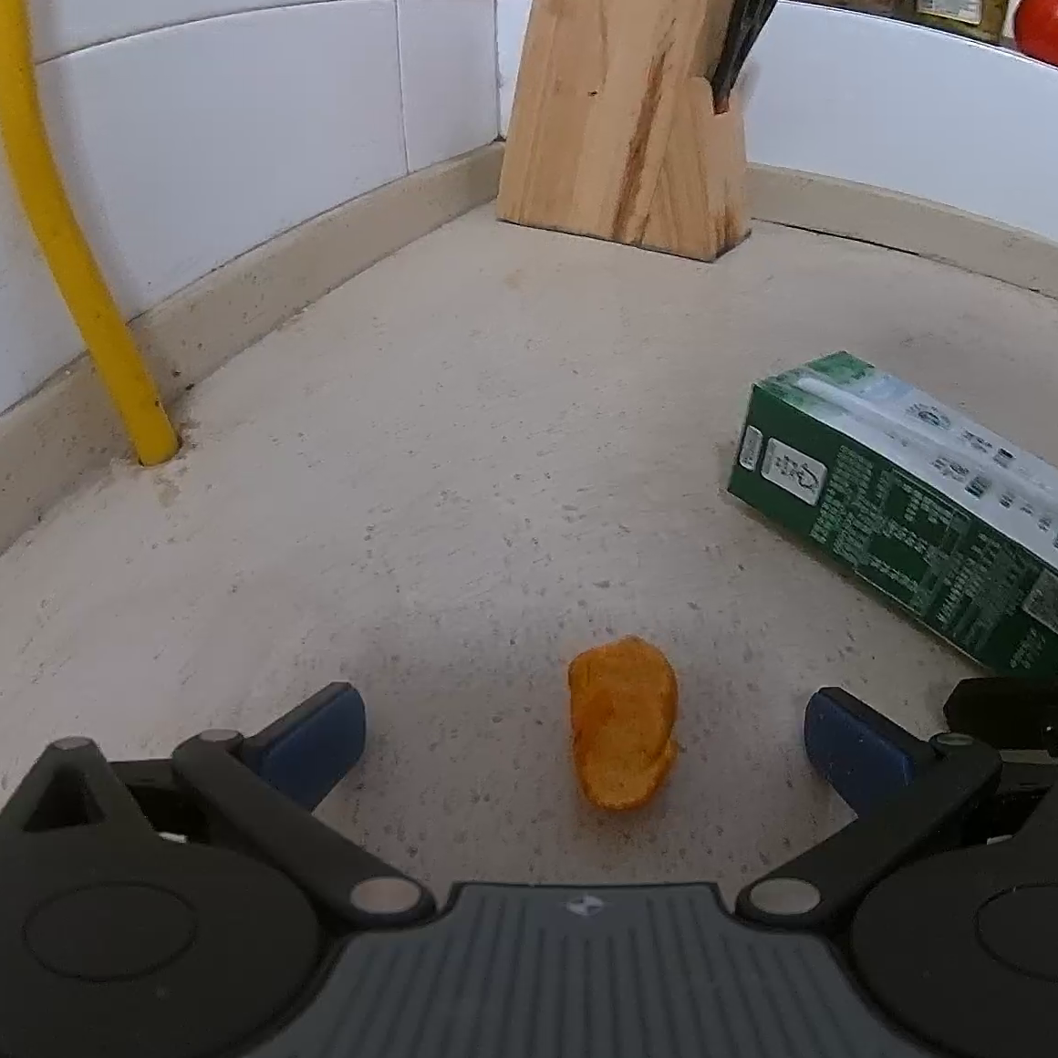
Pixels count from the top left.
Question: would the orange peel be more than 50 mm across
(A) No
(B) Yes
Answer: (A)

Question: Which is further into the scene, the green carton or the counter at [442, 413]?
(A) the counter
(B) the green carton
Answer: (A)

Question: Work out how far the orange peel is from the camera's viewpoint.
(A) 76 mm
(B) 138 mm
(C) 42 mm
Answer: (B)

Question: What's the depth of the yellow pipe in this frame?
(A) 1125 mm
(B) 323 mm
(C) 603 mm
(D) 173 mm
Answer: (D)

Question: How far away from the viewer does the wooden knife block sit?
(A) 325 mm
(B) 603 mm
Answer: (A)

